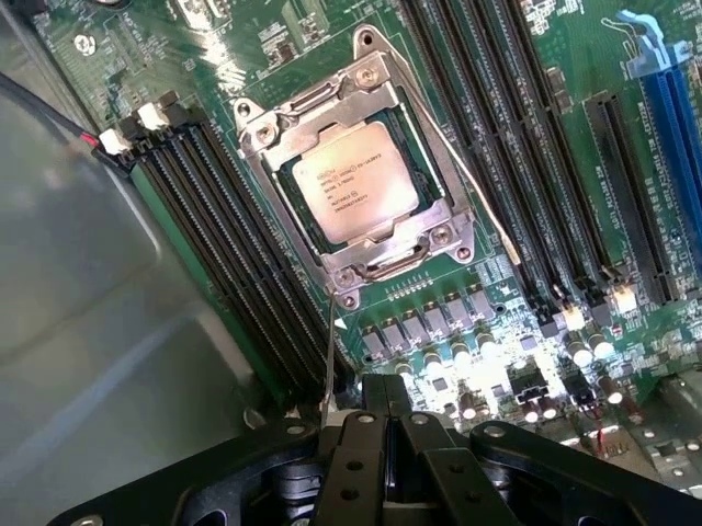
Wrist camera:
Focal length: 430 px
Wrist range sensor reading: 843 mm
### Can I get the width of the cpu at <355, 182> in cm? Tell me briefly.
From the image, the width of the cpu at <355, 182> is estimated at 4.4 centimetres.

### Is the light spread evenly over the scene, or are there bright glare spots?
Uneven, with bright glare spots

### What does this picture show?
A black robotic gripper is positioned over a green computer motherboard with a processor in a metal socket frame, long black memory slots and other electronic parts.

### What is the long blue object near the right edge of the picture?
It is a blue slot on the circuit board with a light blue latch at its upper end.

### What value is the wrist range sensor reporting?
The wrist range sensor is reporting 843 mm.

